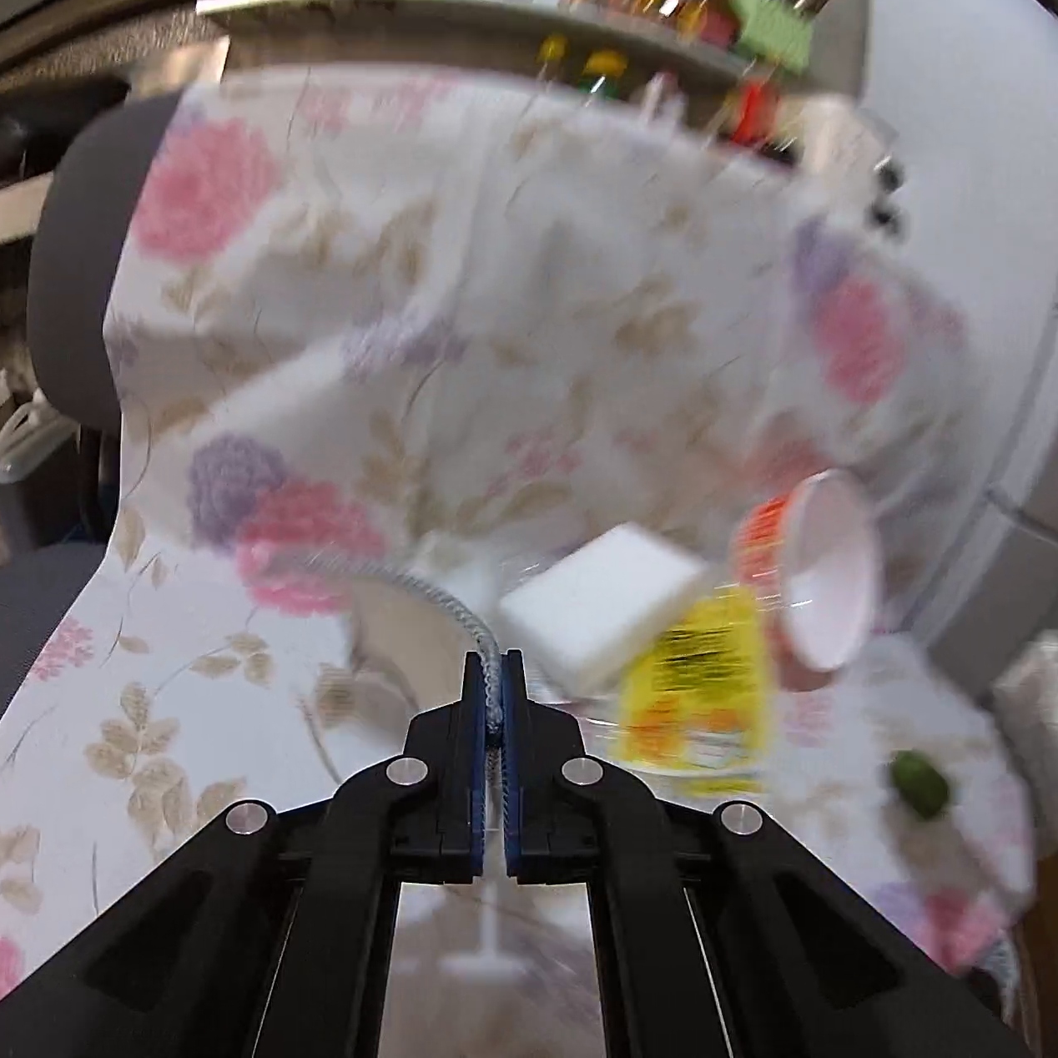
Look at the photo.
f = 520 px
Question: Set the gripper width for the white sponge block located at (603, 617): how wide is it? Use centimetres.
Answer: 7.0

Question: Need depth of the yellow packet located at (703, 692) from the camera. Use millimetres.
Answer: 241

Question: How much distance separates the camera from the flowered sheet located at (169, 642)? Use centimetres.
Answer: 26.1

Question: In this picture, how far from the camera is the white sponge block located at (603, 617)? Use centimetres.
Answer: 26.3

